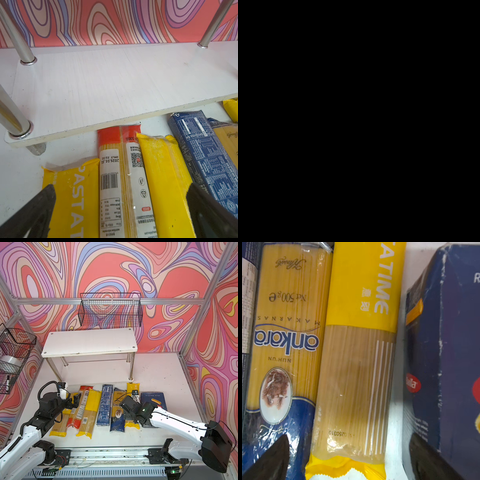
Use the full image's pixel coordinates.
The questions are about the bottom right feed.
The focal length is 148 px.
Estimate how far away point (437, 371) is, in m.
0.107
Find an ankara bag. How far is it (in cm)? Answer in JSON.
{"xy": [285, 339], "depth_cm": 16.2}
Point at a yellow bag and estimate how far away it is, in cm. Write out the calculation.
Pixel: (357, 374)
Opposite edges: (322, 348), (393, 357)
Span in the image = √((393 - 322)² + (357 - 348)²) = 72 px
Actual span ≈ 7.7 cm
Depth = focal length · actual span / span in the image = 148 · 7.7 / 72 = 15.8 cm
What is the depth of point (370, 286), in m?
0.154
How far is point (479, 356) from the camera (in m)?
0.106
